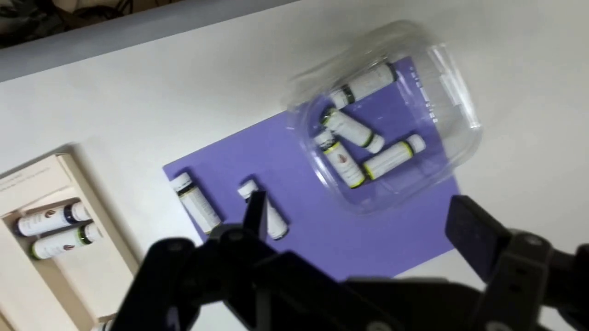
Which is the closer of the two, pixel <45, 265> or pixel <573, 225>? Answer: pixel <45, 265>
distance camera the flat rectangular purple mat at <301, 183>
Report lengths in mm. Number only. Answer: 419
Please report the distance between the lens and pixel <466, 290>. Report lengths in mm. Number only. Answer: 93
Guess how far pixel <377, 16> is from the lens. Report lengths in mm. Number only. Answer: 396
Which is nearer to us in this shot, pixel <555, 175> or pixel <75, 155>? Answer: pixel <75, 155>
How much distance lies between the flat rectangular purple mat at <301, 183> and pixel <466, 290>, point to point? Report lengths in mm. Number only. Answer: 329
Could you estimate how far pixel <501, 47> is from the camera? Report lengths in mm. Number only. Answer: 418
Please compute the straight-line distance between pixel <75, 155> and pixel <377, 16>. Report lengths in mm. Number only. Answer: 385
